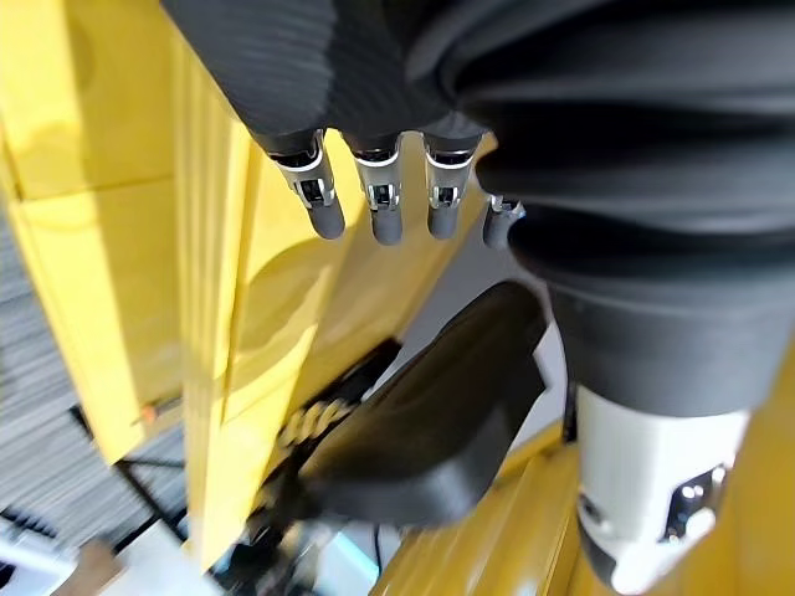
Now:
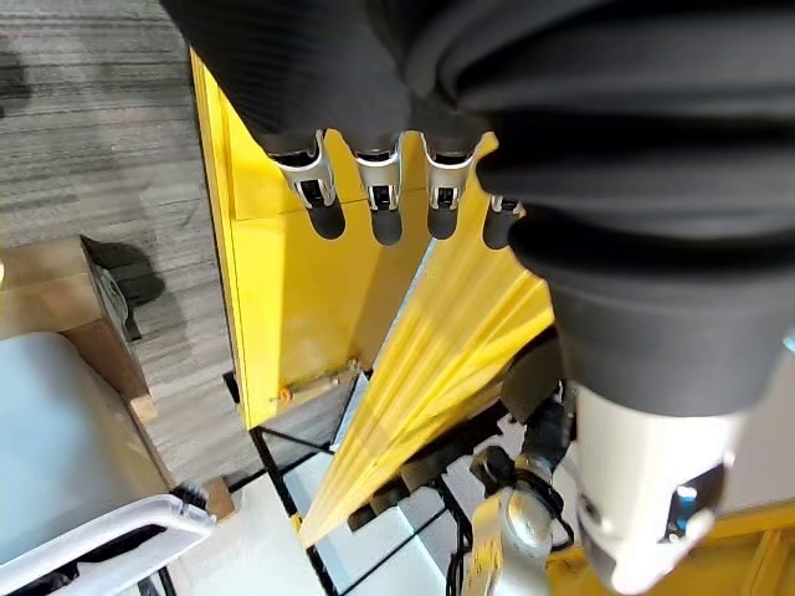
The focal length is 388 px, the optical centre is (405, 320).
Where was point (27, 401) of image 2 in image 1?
out of view
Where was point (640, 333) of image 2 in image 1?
on the gripper
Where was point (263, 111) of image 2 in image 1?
on the gripper
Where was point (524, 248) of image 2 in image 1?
on the gripper
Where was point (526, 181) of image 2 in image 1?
on the gripper
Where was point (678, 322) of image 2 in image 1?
on the gripper
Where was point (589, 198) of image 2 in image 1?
on the gripper
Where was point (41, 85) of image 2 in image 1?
out of view
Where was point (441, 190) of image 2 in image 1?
on the gripper
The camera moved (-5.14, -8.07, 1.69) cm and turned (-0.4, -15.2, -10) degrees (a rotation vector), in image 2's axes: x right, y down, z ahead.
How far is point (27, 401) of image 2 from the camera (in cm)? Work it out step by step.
In image 1: out of view, so can't triangulate
Estimated depth ≈ 48.6 cm
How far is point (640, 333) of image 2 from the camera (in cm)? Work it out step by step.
In image 1: it moves with the camera, so can't triangulate
Estimated depth ≈ 6.9 cm
